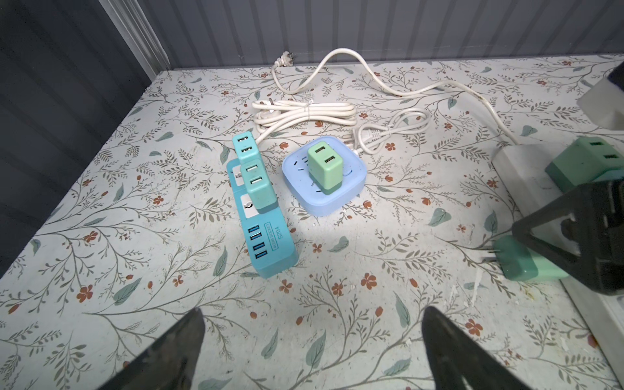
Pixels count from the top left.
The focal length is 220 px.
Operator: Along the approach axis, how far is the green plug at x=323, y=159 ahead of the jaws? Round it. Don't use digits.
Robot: Seventeen centimetres.
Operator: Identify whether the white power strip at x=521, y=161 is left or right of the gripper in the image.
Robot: Right.
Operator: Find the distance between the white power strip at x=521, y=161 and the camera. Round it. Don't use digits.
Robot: Twenty-eight centimetres.
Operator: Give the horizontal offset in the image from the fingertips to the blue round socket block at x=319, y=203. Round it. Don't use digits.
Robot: Right: one centimetre.
